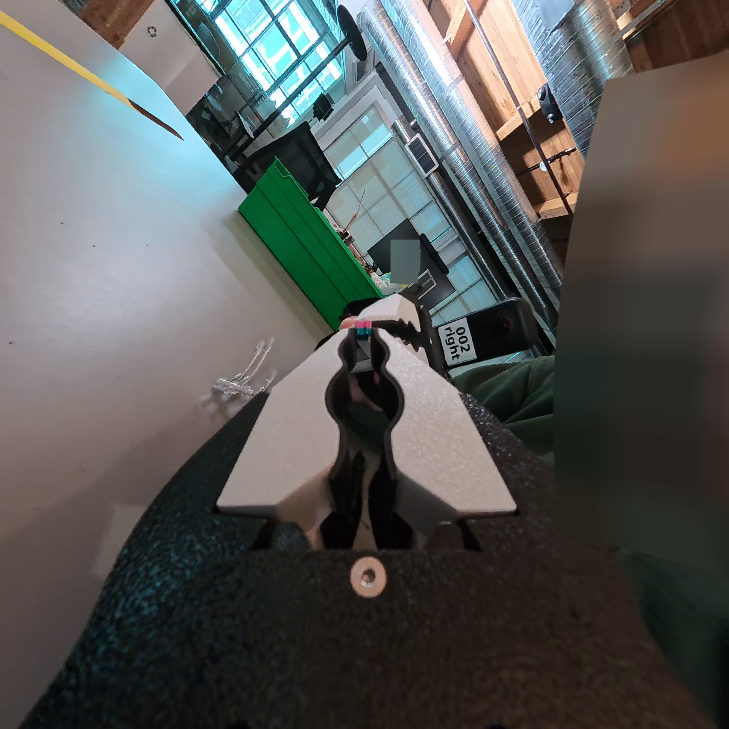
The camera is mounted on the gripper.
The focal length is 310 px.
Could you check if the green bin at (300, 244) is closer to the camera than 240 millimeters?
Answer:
No
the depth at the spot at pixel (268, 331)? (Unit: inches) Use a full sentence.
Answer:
Measured from the camera, the spot at pixel (268, 331) is 12.2 inches away.
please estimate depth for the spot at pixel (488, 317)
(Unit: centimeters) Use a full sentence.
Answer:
The camera sees the spot at pixel (488, 317) at a depth of 26.8 centimeters.
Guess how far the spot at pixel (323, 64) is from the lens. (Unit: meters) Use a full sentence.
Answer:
From where the picture was taken, the spot at pixel (323, 64) is about 2.787 meters away.
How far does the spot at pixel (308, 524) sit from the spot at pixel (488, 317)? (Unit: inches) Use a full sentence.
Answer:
Going straight from the spot at pixel (488, 317) to the spot at pixel (308, 524) covers 9.6 inches.
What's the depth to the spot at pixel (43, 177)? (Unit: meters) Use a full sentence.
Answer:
From where the picture was taken, the spot at pixel (43, 177) is about 0.177 meters away.
